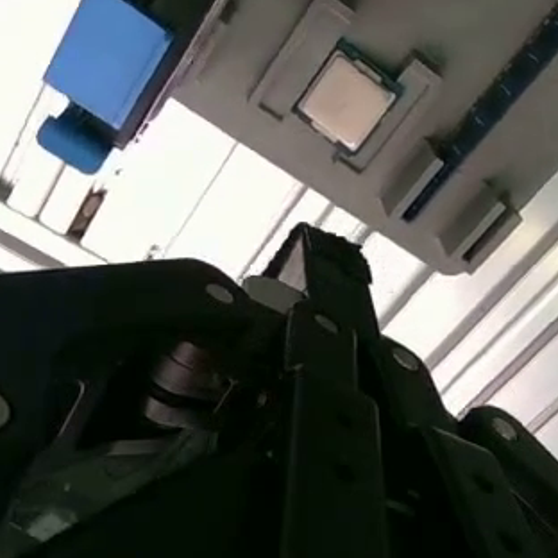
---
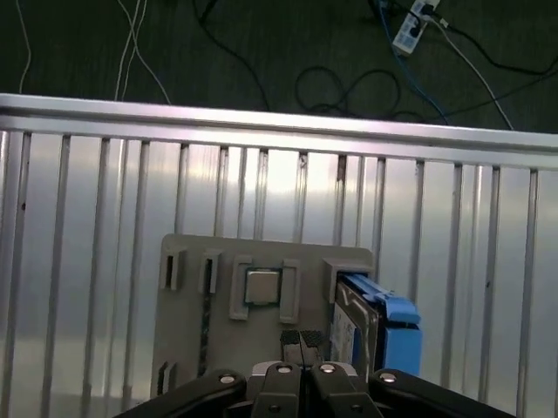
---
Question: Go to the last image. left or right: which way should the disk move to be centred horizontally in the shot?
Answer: Left.

